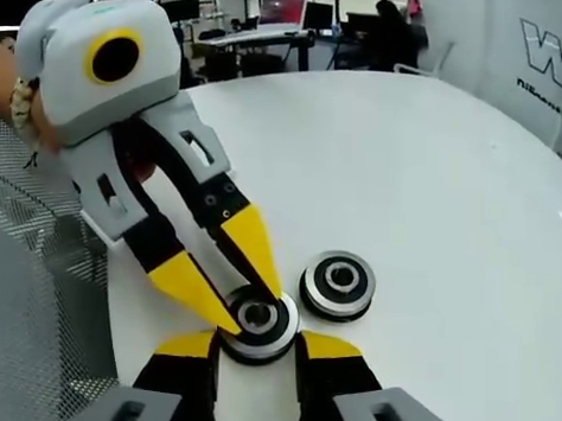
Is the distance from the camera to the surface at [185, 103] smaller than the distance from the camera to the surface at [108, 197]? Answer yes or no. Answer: No
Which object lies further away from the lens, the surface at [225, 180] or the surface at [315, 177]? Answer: The surface at [315, 177]
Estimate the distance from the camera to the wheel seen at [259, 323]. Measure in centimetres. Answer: ~11.5 centimeters
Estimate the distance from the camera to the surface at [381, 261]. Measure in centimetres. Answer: ~16.5 centimeters
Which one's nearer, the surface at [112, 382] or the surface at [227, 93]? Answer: The surface at [112, 382]
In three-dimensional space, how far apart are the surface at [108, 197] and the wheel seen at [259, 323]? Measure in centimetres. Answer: ~9.5 centimeters
